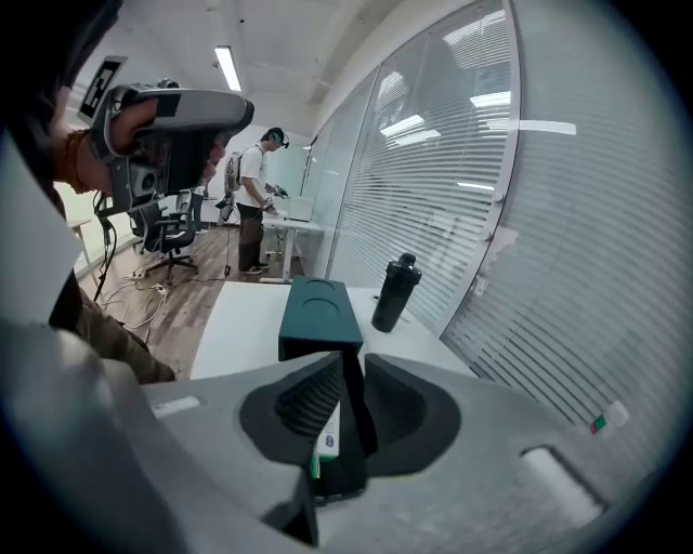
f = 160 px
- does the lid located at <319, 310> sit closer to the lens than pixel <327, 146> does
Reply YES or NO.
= YES
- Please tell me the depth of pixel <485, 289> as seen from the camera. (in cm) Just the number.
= 33.5
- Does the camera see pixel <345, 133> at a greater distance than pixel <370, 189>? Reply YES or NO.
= YES
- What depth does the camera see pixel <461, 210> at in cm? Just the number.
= 40.1
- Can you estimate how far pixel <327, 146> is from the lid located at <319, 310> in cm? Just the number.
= 215.7
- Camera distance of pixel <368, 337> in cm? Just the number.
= 40.0
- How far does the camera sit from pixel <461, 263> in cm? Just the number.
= 40.2
